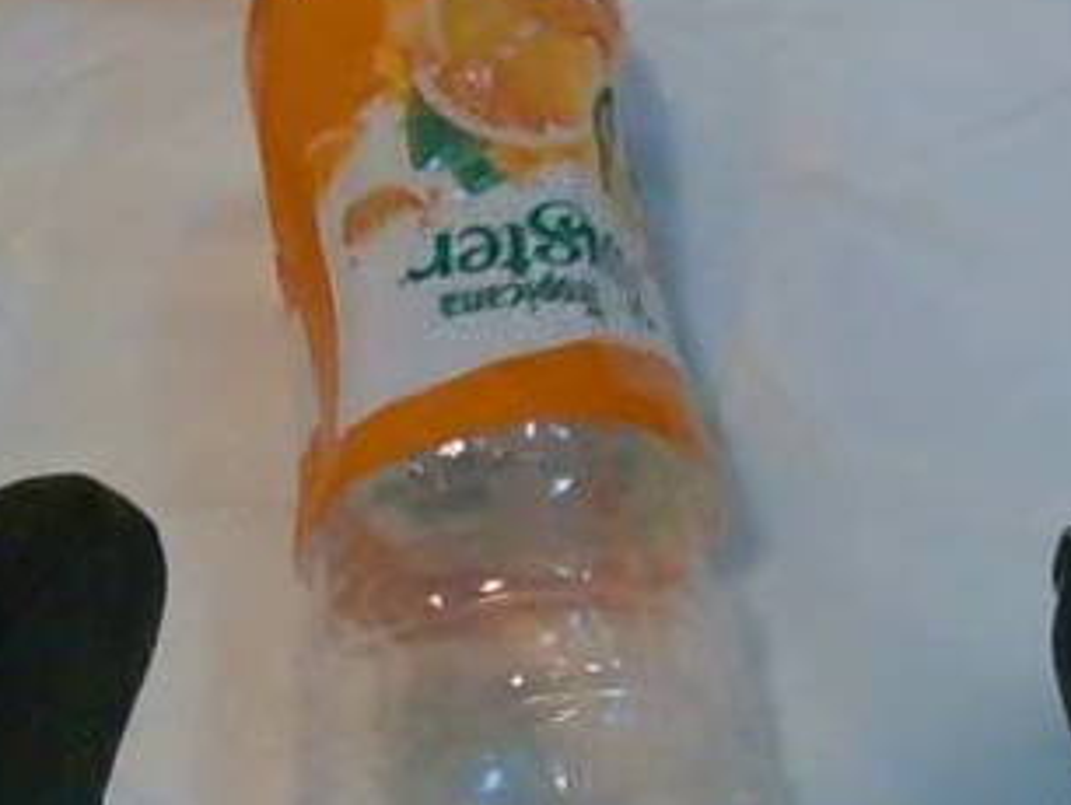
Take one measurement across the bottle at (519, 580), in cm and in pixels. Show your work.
Actual size ~ 5.2 cm
Opposite edges: (312, 594), (713, 567)
Apparent size = sqrt((713 - 312)**2 + (594 - 567)**2) = 402 px
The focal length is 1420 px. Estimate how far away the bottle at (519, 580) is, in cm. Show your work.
Depth = focal length * actual size / apparent size = 1420 * 5.2 / 402 = 18.4 cm
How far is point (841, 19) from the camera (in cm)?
23.3
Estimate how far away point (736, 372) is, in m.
0.209
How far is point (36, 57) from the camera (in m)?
0.267
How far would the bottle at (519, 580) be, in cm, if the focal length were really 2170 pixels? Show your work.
Depth = focal length * actual size / apparent size = 2170 * 5.2 / 402 = 28.1 cm
